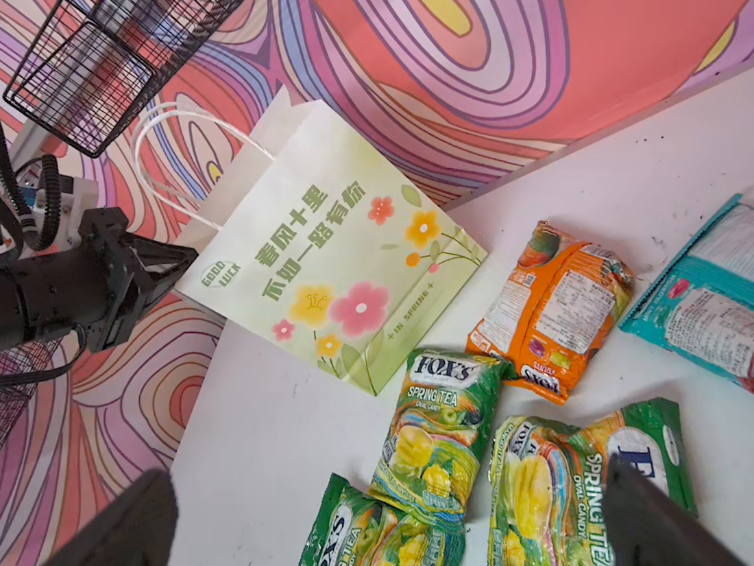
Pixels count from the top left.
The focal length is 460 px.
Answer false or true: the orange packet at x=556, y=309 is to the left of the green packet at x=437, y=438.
False
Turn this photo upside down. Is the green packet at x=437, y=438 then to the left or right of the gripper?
Left
